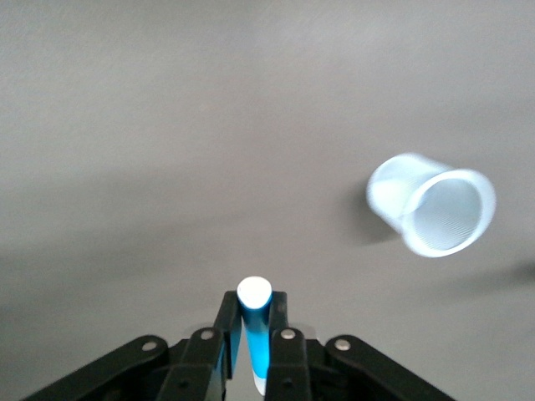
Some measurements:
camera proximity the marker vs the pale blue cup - The marker
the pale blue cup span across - 9.3 centimeters
